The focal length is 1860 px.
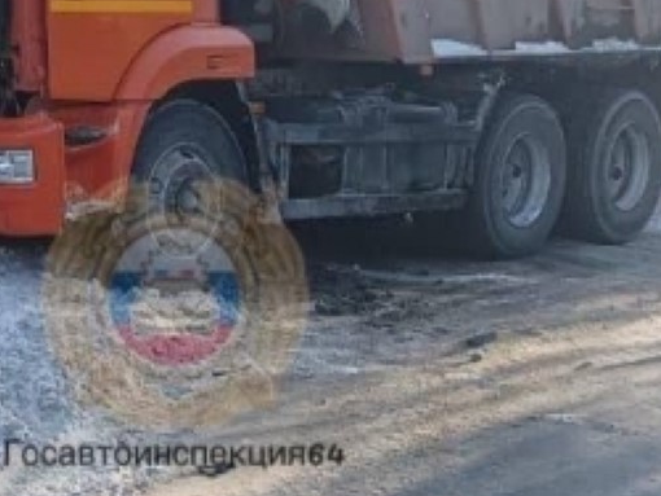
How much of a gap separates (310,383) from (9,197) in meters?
1.74

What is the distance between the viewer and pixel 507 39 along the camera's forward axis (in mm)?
11807

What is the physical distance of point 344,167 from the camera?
10.8 metres

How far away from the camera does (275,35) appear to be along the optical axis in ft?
35.1

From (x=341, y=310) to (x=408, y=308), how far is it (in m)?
0.40

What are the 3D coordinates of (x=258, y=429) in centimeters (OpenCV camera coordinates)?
(-29, 74, 755)

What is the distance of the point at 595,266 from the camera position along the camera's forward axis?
40.1ft

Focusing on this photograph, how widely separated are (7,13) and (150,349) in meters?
1.79

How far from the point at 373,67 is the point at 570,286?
5.85ft

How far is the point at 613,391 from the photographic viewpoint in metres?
8.32

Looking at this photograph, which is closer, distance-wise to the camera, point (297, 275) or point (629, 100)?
point (297, 275)

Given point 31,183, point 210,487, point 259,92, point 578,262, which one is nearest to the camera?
point 210,487

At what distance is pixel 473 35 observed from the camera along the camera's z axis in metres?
11.5

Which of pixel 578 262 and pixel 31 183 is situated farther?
pixel 578 262

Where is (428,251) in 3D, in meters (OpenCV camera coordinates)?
(0.66, 0.03, 12.54)

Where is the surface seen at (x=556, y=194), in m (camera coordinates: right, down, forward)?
(1.53, -0.36, 12.65)

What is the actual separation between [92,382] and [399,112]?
3.79m

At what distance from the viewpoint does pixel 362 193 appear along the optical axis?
35.9 ft

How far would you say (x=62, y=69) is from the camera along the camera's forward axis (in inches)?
355

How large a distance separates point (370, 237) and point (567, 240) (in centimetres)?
147

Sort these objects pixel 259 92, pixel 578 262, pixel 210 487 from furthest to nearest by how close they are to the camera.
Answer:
pixel 578 262 → pixel 259 92 → pixel 210 487

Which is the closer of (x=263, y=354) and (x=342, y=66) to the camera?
(x=263, y=354)

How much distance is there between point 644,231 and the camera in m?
14.0
